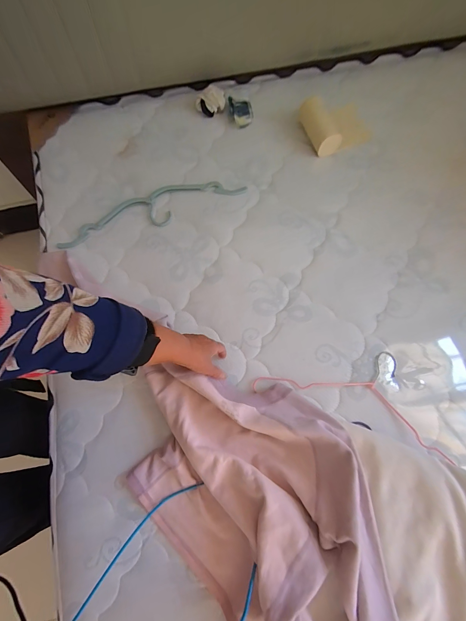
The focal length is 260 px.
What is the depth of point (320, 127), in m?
0.61
